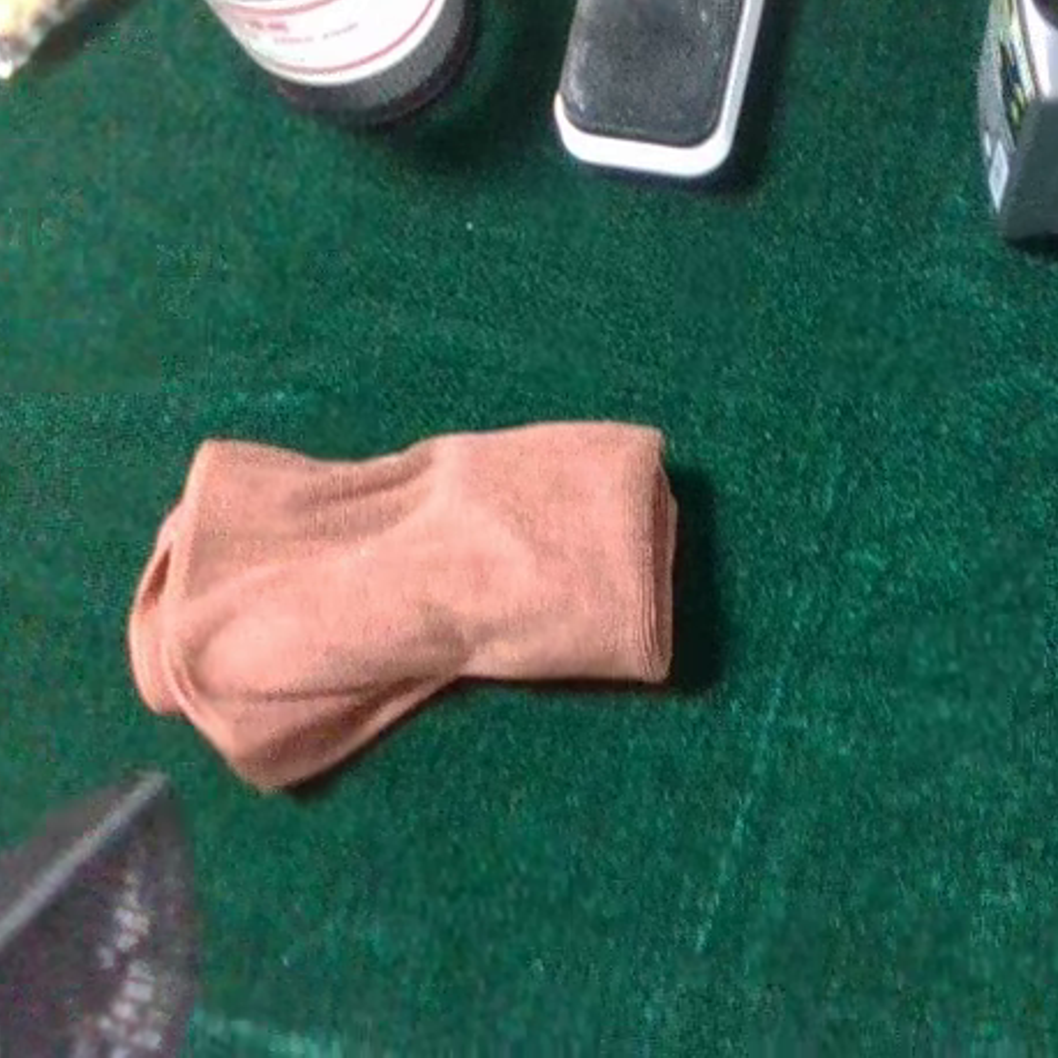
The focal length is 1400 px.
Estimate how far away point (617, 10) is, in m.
0.479
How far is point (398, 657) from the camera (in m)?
0.451
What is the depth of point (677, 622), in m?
0.463
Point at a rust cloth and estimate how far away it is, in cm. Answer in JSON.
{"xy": [410, 585], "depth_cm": 44.9}
